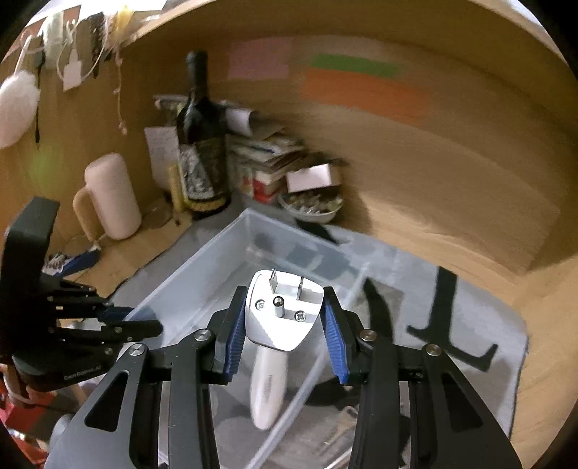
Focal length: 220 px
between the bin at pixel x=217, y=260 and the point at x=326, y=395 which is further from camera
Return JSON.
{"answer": "bin at pixel x=217, y=260"}
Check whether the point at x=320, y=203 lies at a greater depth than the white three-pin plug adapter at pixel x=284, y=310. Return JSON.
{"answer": true}
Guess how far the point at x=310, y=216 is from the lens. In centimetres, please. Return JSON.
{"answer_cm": 34.6}
